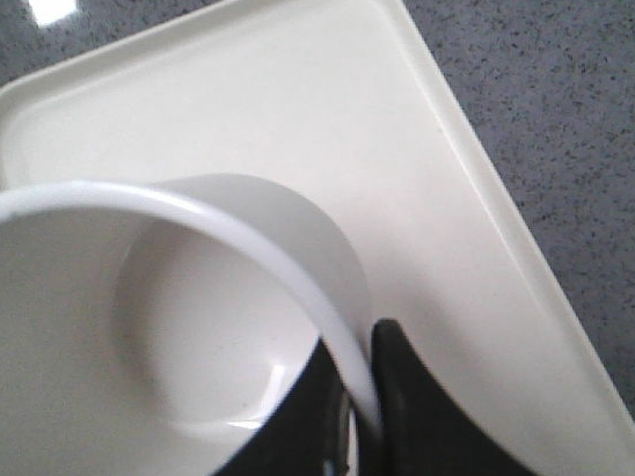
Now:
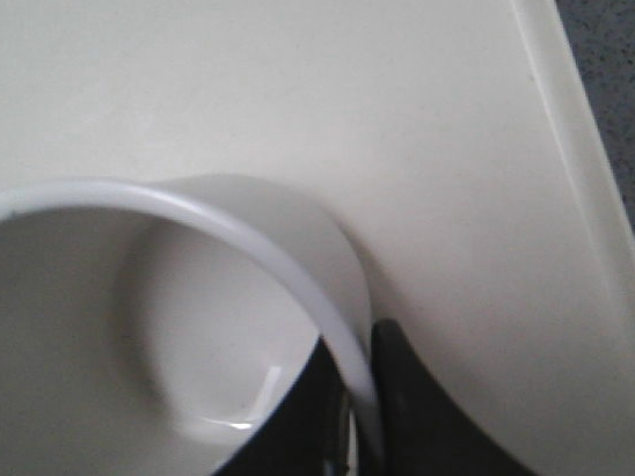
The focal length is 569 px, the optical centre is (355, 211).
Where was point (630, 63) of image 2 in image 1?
[510, 109]
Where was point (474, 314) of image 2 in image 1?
[427, 301]
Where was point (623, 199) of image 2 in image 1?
[522, 204]
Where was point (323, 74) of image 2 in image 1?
[295, 149]
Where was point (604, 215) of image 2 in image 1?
[507, 216]
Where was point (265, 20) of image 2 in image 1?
[250, 119]
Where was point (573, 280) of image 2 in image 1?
[494, 266]
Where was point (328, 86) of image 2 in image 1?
[299, 157]
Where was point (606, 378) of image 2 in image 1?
[531, 334]
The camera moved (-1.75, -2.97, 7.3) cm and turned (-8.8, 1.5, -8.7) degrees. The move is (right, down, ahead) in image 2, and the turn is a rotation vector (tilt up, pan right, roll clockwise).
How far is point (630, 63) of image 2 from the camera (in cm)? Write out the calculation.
Same point in image 1: (510, 109)
Lens distortion: small
Without the rotation = (510, 109) rotated by (8.8, -1.5, 8.7) degrees = (520, 42)
Shift in x = 520 - 630 = -110 px
Pixels from centre = 520 - 355 = 165 px
Depth = (focal length · move right - pixels from centre · move ahead) / shift = (569 · (-1.75) - 165 · 7.3) / (-110) = (-995.75 - 1204.5) / (-110) = -2200.25 / (-110) = 20.0 cm
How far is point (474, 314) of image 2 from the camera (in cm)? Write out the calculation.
Same point in image 1: (427, 301)
Lens distortion: small
Without the rotation = (427, 301) rotated by (8.8, -1.5, 8.7) degrees = (403, 222)
Shift in y = 222 - 314 = -92 px
Pixels from centre = 222 - 211 = 11 px
Depth = (focal length · move down - pixels from centre · move ahead) / shift = (569 · (-2.97) - 11 · 7.3) / (-92) = (-1689.93 - 80.3) / (-92) = -1770.23 / (-92) = 19.2 cm
